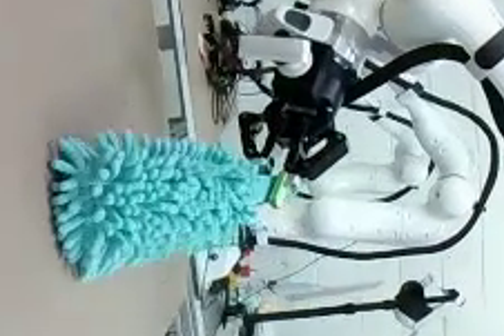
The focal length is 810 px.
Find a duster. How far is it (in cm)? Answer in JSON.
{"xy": [150, 201], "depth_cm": 62.0}
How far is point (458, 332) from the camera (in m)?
3.480
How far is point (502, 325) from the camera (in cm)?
344.6
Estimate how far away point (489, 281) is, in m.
3.406
